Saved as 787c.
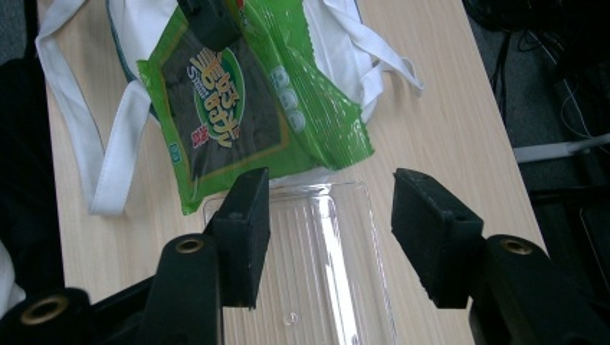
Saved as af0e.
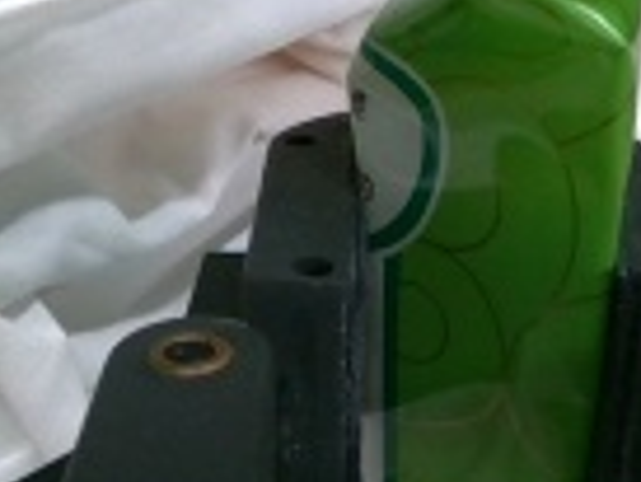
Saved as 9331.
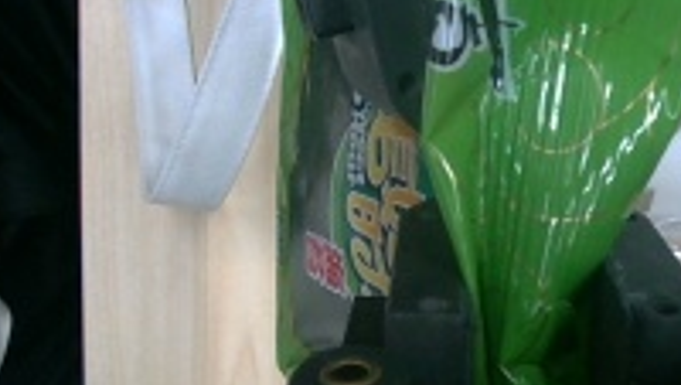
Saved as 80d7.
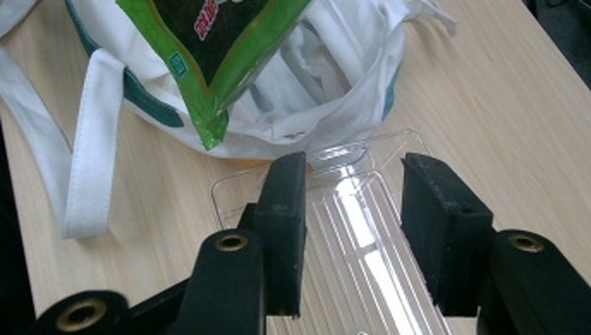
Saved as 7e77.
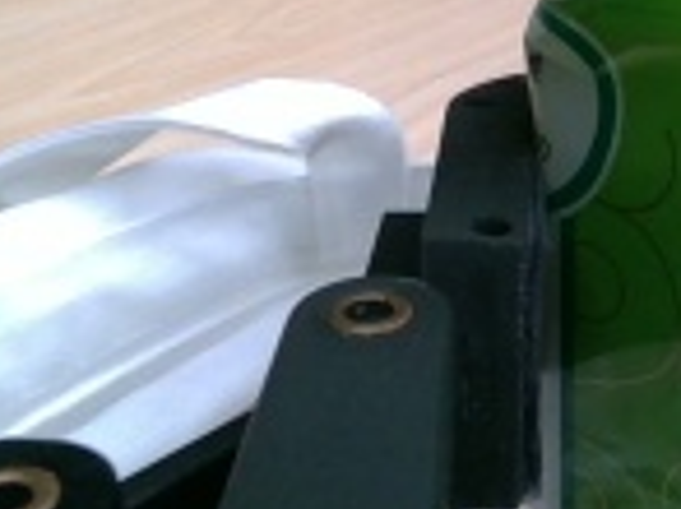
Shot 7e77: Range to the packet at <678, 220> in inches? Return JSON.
{"value_in": 3.2}
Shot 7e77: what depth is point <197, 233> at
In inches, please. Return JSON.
{"value_in": 9.7}
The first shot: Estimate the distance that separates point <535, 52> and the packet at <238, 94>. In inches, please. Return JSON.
{"value_in": 75.1}
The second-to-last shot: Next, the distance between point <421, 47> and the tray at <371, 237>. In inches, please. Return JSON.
{"value_in": 9.2}
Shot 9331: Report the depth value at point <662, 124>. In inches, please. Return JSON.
{"value_in": 3.0}
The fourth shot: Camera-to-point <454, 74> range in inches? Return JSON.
{"value_in": 15.9}
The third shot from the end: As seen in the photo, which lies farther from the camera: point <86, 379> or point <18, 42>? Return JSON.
{"value": "point <18, 42>"}
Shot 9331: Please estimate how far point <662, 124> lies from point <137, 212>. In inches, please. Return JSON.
{"value_in": 10.6}
